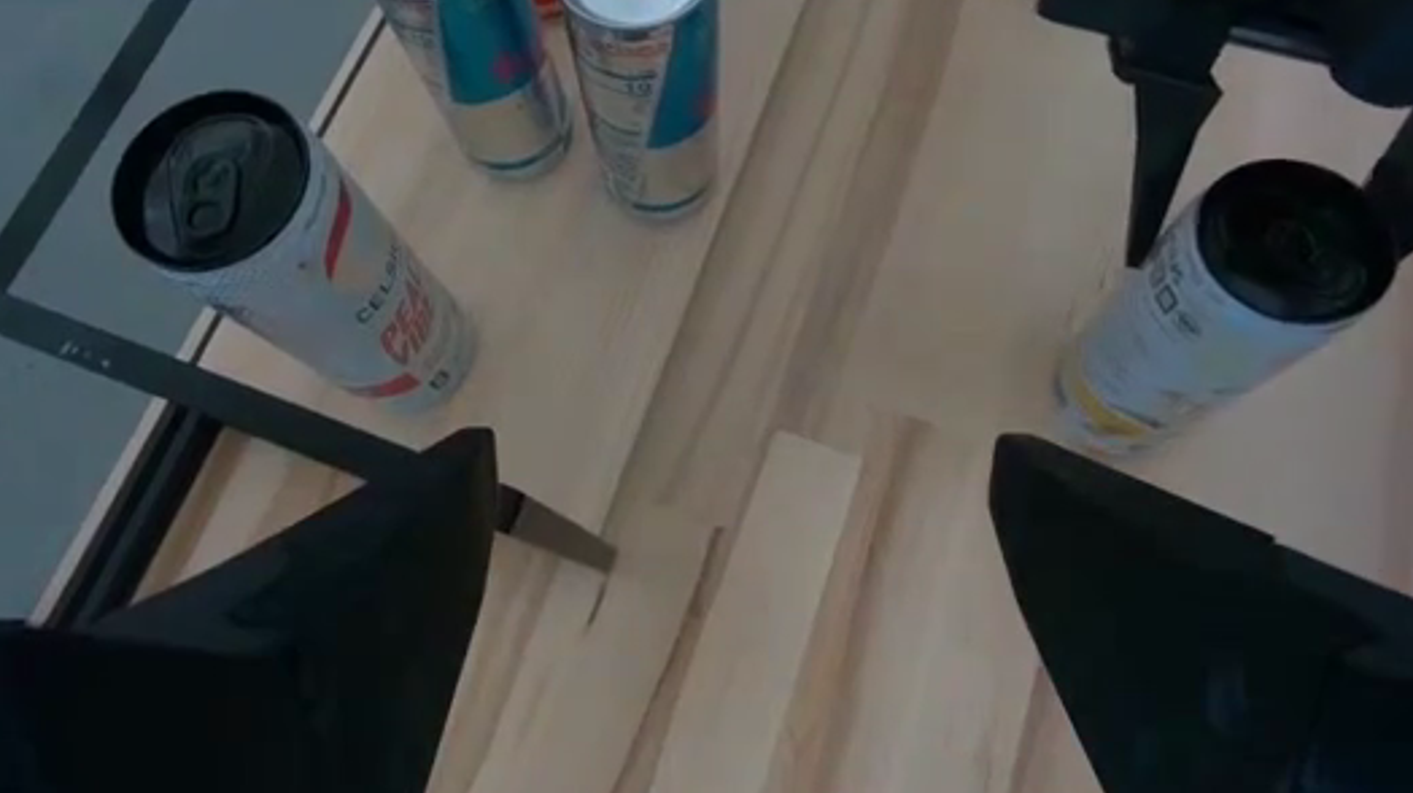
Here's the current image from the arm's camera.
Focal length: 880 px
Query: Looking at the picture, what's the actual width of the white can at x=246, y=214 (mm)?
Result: 51 millimetres
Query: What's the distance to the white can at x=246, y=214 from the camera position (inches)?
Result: 9.0 inches
